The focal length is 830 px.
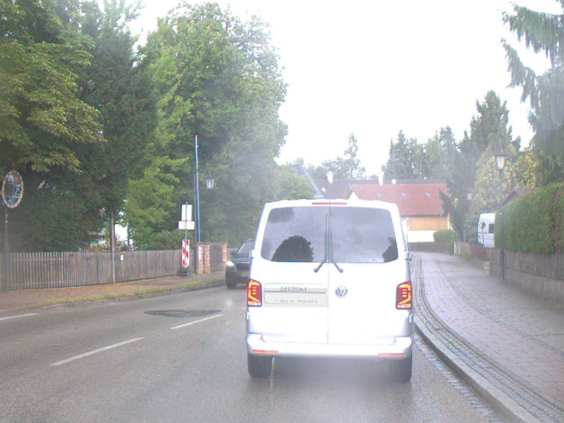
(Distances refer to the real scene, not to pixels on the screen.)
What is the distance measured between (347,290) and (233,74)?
36078 millimetres

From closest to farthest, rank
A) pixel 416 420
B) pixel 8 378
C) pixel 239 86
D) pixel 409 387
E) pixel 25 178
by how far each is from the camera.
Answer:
pixel 416 420, pixel 409 387, pixel 8 378, pixel 25 178, pixel 239 86

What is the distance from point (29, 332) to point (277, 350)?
6474mm

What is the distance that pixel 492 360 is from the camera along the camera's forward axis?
10150 mm

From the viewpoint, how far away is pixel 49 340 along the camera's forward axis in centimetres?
1262

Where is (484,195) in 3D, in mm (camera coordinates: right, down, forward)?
(13230, -1021, 54492)

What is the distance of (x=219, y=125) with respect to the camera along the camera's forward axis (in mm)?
43005

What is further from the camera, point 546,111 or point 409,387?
point 546,111

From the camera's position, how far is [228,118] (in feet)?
140

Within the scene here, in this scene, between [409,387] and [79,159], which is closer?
[409,387]

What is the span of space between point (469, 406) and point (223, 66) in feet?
119

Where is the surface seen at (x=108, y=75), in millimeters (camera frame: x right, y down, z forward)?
(-4972, -3691, 23571)

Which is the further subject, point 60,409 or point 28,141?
point 28,141

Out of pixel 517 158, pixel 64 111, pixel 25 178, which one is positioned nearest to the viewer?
pixel 64 111

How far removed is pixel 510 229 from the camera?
26.1 meters

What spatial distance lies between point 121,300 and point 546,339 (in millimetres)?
12052

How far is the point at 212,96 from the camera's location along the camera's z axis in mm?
43792

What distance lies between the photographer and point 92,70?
23474mm

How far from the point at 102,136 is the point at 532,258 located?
12148 mm

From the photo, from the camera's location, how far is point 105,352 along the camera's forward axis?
1138 cm

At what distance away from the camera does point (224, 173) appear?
42.0m

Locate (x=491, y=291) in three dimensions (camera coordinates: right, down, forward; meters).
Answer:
(5.65, 2.07, 22.37)

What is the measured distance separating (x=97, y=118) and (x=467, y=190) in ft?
129
